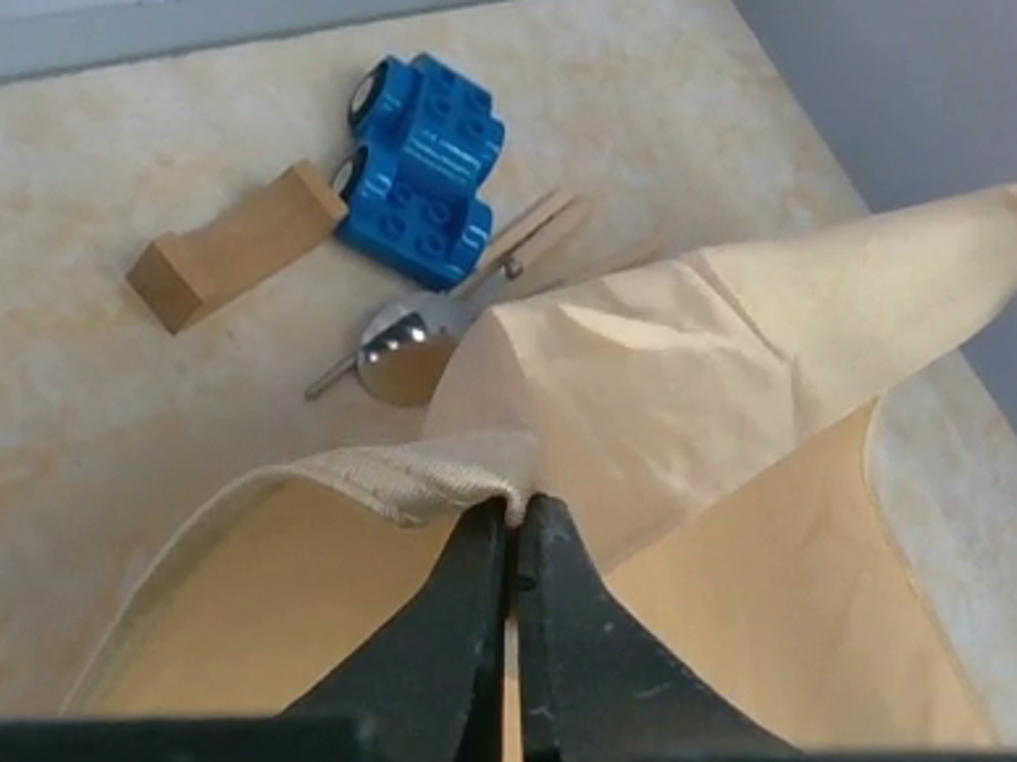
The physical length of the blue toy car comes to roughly 0.087 m.
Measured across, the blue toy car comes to 0.054 m.
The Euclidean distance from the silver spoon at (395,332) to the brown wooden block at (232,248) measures 0.070 m.
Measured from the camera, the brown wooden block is 0.382 m away.
